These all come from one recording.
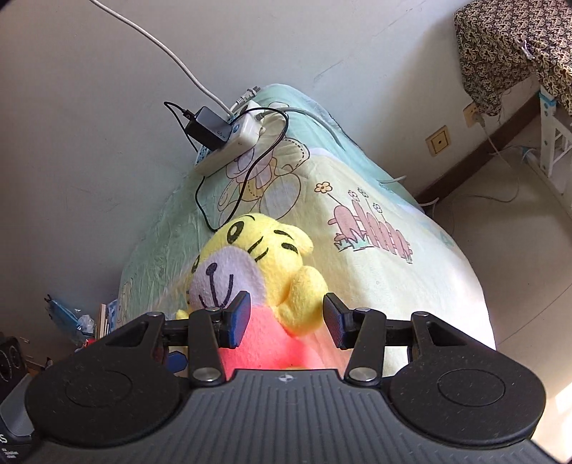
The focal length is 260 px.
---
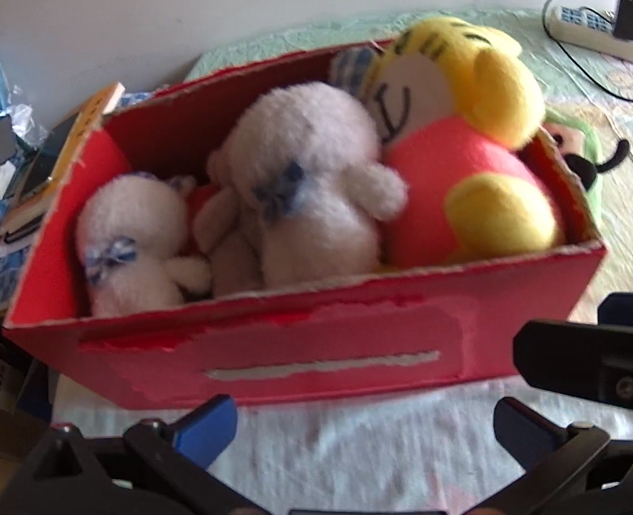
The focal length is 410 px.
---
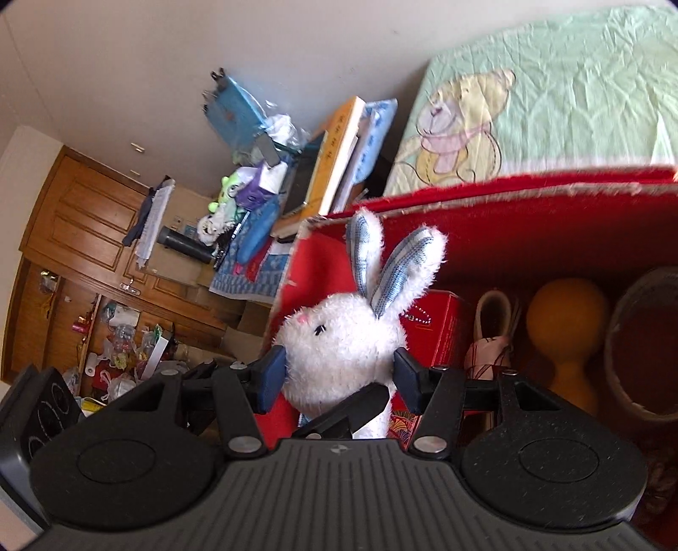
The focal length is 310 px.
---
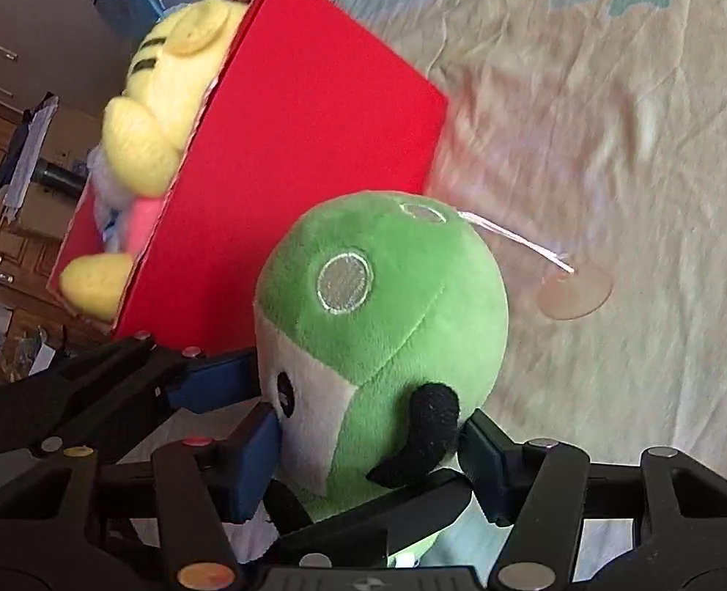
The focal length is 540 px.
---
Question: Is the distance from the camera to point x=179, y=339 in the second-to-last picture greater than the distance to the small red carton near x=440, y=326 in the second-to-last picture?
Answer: Yes.

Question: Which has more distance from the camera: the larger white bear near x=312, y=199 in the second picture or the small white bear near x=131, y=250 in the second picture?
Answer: The small white bear.

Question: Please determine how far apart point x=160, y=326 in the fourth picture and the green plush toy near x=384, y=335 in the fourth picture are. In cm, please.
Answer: About 13.9 cm.

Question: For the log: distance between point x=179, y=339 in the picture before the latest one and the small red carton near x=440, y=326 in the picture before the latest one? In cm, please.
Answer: About 247.8 cm.

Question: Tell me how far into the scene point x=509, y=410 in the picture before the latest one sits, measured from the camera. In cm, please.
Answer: About 6.4 cm.

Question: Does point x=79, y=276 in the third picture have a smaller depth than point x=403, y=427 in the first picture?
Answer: No.

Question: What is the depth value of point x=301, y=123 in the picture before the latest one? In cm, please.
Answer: About 78.8 cm.

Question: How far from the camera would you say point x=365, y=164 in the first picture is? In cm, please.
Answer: About 49.5 cm.

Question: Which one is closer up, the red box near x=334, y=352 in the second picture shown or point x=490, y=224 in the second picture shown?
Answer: Point x=490, y=224 in the second picture shown.

